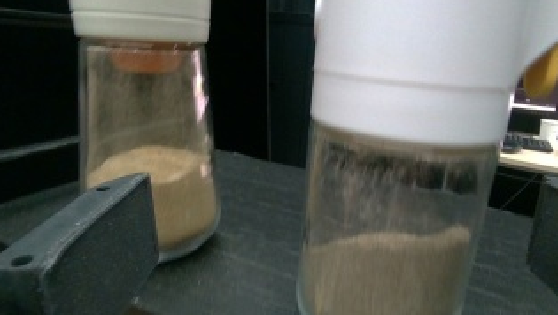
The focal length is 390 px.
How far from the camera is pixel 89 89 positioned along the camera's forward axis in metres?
0.159

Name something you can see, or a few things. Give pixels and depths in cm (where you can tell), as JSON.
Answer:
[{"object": "round-lidded jar", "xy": [147, 133], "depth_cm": 16.2}, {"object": "spouted jar", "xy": [406, 213]}]

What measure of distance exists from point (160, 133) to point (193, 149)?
19 mm

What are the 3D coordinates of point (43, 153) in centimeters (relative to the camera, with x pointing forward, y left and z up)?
(26.5, 15.5, 0.3)

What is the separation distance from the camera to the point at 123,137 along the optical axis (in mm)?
160

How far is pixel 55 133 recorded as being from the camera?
1.120 metres

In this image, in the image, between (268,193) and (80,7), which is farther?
(268,193)

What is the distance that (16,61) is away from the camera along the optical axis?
3.282 ft

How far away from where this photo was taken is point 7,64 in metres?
0.987

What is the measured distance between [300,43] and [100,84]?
2.441m

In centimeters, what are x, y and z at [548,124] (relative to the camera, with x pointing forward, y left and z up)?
(181.5, -133.9, 16.3)

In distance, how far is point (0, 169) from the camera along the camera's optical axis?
24.1 centimetres

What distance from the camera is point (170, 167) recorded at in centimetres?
17.0

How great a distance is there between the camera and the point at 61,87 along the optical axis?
3.639 ft

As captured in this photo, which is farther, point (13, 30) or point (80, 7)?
point (13, 30)

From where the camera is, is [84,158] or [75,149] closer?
[84,158]
